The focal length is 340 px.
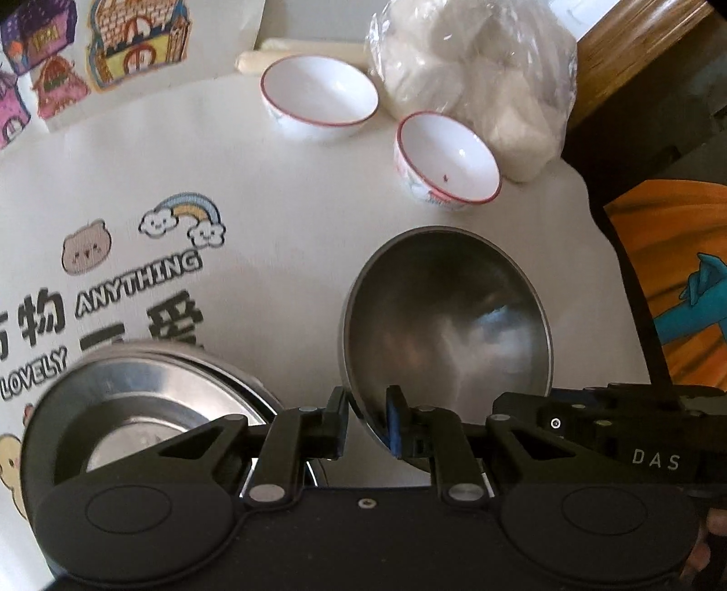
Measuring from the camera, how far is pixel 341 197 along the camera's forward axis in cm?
22.9

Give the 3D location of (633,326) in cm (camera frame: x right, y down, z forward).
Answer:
(33.3, 1.9, 32.6)

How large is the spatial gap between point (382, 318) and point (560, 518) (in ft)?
0.405

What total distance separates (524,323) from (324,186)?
0.530 ft

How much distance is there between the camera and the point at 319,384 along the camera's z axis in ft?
0.625

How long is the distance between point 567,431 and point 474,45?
0.879 ft

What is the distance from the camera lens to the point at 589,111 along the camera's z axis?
0.990 ft

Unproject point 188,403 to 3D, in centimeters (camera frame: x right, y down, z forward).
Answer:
(-8.9, 4.6, 14.7)

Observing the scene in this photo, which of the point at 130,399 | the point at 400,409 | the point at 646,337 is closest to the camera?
the point at 400,409

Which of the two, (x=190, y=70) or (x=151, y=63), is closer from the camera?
(x=151, y=63)

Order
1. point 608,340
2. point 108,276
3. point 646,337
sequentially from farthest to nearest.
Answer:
point 646,337 → point 608,340 → point 108,276

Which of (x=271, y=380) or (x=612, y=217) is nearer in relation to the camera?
(x=271, y=380)

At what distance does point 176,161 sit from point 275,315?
13.3cm

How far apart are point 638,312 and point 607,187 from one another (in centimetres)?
24.2

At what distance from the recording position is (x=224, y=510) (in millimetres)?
49

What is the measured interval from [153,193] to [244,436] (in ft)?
0.598

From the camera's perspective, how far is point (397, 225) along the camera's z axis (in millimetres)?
239

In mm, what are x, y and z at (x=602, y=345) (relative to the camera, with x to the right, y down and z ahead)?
(247, 37, 291)

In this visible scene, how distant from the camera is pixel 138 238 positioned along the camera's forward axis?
17.3cm

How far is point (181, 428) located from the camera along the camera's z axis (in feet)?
0.494

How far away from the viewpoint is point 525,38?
0.174 m

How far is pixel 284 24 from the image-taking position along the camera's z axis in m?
0.207

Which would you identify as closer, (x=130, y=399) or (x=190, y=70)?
(x=130, y=399)
